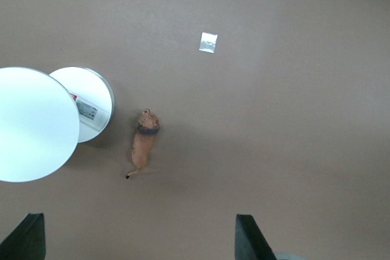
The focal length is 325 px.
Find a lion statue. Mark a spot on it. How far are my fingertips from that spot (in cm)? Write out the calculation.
Where the fingertips would meet: at (140, 221), depth ≈ 16.4 cm
Lion statue: at (145, 144), depth ≈ 52.6 cm
Ahead = object depth - fingertip depth = 52.6 - 16.4 = 36.2 cm
Right of the fingertips ≈ -1.5 cm
Down from the fingertips ≈ 1.1 cm
Distance = √(ahead² + right² + down²) = √(36.2² + (-1.5)² + 1.1²) = 36.2 cm
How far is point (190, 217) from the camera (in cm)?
55.3
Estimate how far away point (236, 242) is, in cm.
14.6
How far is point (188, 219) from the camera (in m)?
0.55
